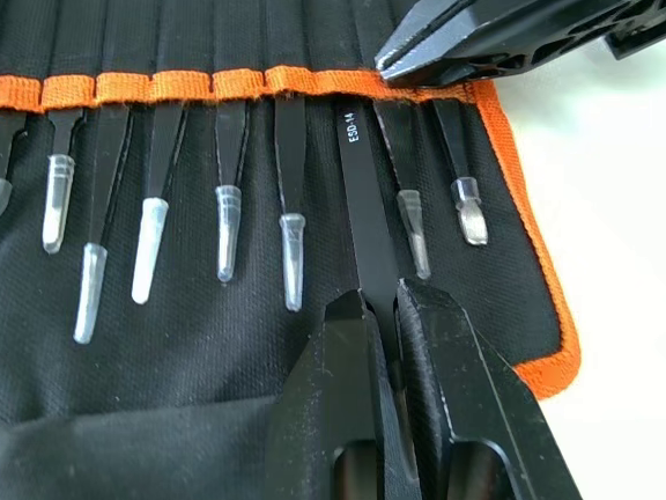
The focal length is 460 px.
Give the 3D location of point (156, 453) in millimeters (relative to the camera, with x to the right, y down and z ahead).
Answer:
(-37, 43, 96)

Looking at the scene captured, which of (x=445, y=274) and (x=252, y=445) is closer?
(x=252, y=445)

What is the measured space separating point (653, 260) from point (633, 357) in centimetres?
3.2

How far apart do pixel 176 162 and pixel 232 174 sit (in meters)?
0.016

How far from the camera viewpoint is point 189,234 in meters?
0.117

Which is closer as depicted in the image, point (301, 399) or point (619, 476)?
point (301, 399)

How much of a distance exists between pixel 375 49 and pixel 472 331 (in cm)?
10.9

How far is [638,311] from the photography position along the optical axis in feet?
0.416

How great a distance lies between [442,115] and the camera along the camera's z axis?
0.461ft

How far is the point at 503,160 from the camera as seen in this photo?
13.8 cm

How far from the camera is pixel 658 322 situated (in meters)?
0.126

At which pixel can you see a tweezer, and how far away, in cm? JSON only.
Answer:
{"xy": [363, 211], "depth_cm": 11.8}

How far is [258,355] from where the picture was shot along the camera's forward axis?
0.105m

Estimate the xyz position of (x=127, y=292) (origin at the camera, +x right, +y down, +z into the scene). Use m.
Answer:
(-0.050, 0.010, 0.111)

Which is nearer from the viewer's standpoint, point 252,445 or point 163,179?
point 252,445

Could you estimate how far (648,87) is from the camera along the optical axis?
162 mm

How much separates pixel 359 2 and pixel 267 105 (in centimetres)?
5.6

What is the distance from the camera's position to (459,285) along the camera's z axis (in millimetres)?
121
